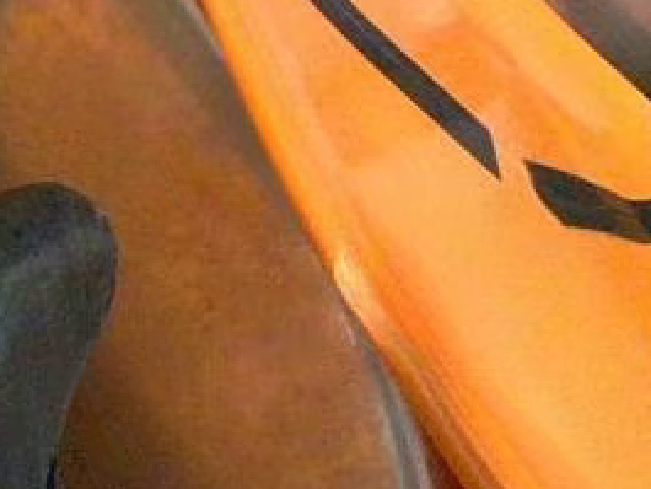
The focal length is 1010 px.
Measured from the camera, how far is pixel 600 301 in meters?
0.20

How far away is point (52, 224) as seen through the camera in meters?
0.09

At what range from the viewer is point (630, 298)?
0.22 metres

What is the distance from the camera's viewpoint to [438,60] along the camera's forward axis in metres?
0.22

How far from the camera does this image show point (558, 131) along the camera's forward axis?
249mm

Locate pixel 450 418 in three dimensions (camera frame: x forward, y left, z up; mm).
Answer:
(115, -14, -20)

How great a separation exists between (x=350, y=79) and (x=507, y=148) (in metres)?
0.07

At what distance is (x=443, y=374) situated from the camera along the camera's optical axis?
118 mm

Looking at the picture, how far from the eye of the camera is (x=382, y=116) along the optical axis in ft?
0.56

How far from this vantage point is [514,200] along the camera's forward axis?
0.669 ft

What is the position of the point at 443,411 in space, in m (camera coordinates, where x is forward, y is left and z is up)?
(0.115, -0.013, -0.019)

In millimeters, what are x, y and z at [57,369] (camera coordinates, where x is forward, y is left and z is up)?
(87, 23, -11)

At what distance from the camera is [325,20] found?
0.566ft
